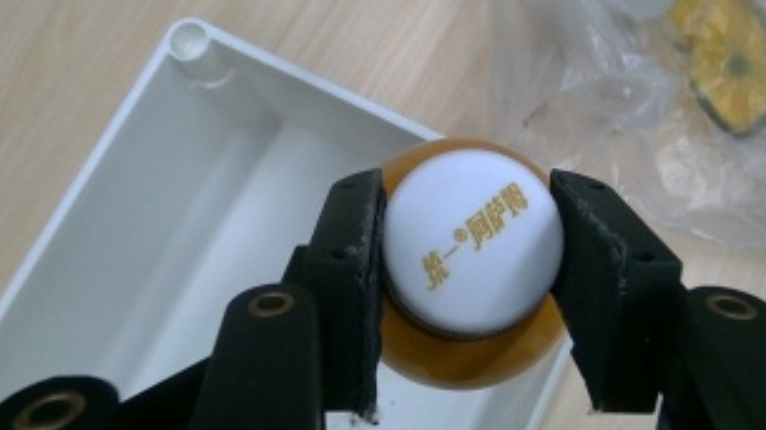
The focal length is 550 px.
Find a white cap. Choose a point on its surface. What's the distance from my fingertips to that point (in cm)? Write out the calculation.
Where the fingertips would meet: at (465, 217), depth ≈ 11.4 cm
White cap: at (473, 237), depth ≈ 9.2 cm
Forward = object depth − fingertip depth = 9.2 − 11.4 = -2.2 cm
Right of the fingertips ≈ -0.1 cm
Down from the fingertips ≈ 0.2 cm
Total distance = √(forward² + right² + down²) = √((-2.2)² + (-0.1)² + 0.2²) = 2.2 cm
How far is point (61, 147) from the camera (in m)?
0.304
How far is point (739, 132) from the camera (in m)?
0.277
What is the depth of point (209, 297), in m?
0.280
